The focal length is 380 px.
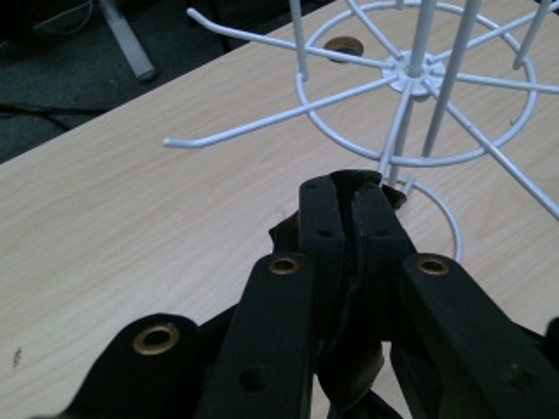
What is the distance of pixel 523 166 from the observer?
1.177 feet

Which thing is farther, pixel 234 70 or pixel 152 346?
pixel 234 70

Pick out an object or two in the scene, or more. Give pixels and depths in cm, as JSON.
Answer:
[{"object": "dark cloth", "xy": [350, 376], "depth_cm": 9.0}]

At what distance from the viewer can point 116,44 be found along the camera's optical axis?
1.495 metres

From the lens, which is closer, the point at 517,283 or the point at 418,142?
the point at 517,283

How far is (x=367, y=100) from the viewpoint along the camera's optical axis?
16.66 inches

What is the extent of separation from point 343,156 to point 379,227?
1.024 ft

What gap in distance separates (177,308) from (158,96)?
0.260 m

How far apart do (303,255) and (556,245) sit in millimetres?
343

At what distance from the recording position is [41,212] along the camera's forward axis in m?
0.407

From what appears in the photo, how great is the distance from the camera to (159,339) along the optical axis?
65 millimetres

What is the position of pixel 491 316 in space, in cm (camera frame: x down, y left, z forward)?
(1.8, -3.5, 6.0)

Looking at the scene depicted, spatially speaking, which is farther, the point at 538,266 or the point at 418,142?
the point at 418,142

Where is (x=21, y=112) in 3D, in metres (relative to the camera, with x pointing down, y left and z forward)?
(-0.334, 0.884, 1.375)

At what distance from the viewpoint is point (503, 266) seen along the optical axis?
317 millimetres

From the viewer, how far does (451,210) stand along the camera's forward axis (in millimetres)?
346

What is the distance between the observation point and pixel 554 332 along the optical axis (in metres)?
0.058

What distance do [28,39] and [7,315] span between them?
160.9 centimetres
